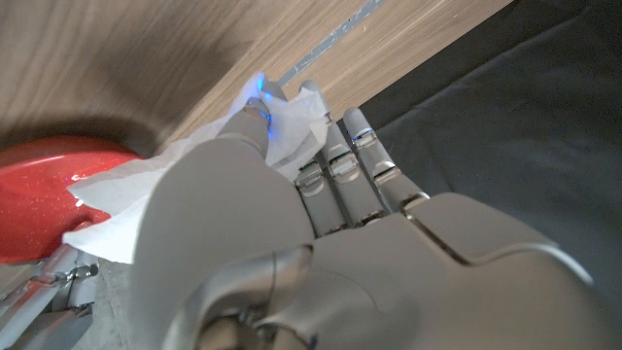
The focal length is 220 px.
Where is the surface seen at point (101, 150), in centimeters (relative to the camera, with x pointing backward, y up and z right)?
(-20.9, 2.7, -19.8)

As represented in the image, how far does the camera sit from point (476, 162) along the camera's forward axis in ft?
1.36

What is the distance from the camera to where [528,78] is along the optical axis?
0.38 m

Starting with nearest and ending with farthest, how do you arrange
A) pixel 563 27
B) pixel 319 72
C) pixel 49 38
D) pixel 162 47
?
1. pixel 49 38
2. pixel 162 47
3. pixel 319 72
4. pixel 563 27

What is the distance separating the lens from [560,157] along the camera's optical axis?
1.193ft

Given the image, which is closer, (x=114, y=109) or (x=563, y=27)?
(x=114, y=109)

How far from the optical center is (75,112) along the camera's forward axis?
19.3 centimetres

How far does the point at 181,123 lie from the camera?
274 millimetres

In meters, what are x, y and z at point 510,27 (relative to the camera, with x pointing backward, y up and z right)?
(-0.395, 0.257, 0.373)

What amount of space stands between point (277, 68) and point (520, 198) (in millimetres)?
463

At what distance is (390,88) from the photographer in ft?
1.56

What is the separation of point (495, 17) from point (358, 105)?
282 mm

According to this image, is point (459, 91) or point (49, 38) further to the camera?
point (459, 91)

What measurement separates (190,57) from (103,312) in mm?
800

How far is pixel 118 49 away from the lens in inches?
6.47

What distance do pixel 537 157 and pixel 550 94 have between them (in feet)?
0.32

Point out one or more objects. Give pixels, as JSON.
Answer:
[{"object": "towel", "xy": [282, 136]}, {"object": "bowl", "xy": [49, 194]}]

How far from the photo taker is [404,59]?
0.41 m
